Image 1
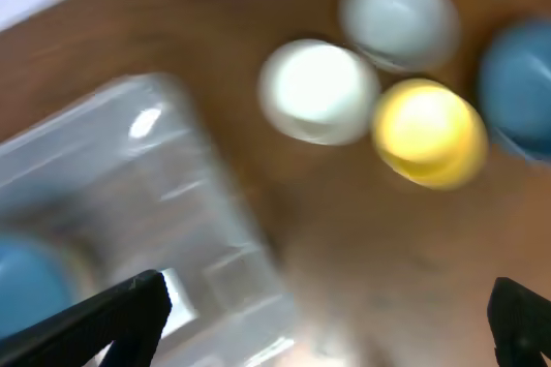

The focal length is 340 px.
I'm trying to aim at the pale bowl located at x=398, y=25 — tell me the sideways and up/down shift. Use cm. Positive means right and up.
[9.6, 7.3]
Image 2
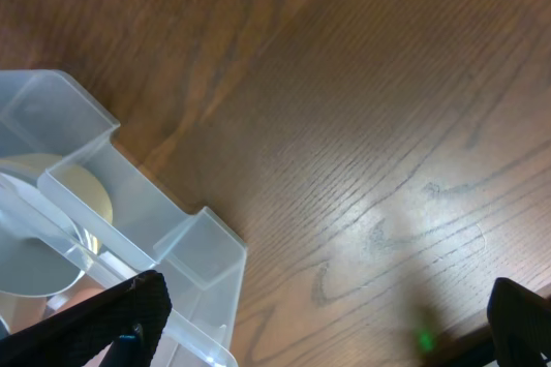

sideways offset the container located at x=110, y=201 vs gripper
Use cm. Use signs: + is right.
-20.6
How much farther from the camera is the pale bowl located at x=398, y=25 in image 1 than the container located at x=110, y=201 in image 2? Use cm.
12.5
